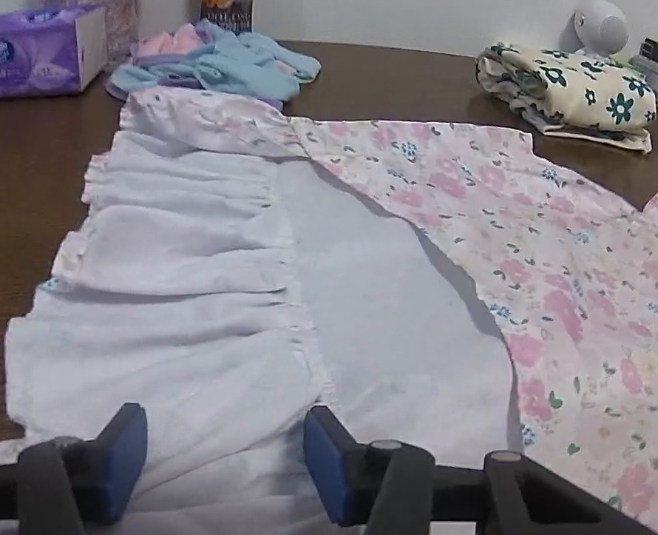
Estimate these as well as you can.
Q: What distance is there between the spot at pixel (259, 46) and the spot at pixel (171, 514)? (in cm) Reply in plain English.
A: As the crow flies, the spot at pixel (259, 46) to the spot at pixel (171, 514) is 45.7cm.
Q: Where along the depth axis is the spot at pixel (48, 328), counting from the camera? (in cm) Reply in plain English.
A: The camera sees the spot at pixel (48, 328) at a depth of 17.3cm.
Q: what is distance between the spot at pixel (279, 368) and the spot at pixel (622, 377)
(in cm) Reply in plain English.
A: The spot at pixel (622, 377) lies at a distance from the spot at pixel (279, 368) of about 14.7cm.
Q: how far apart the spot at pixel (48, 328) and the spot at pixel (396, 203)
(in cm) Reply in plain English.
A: In the real scene, the spot at pixel (48, 328) and the spot at pixel (396, 203) are separated by 18.6cm, point to point.
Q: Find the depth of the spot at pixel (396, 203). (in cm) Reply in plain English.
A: From the viewpoint of this photo, the spot at pixel (396, 203) is 29.1cm away.
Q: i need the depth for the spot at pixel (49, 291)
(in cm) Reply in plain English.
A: The spot at pixel (49, 291) has a depth from the camera of 19.2cm.
